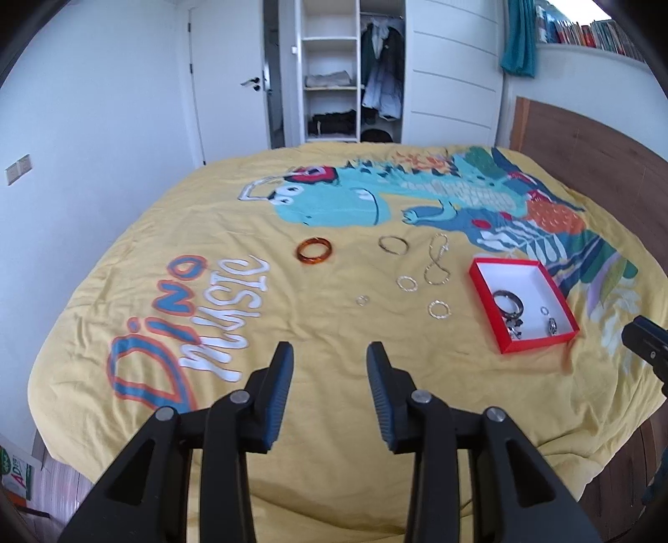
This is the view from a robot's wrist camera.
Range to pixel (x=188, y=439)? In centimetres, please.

6.2 centimetres

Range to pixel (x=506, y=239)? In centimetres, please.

56.1 centimetres

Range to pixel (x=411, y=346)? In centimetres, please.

36.8 centimetres

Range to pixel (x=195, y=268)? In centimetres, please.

50.3 centimetres

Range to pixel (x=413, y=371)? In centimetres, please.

33.4 centimetres

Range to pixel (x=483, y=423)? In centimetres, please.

6.2 centimetres

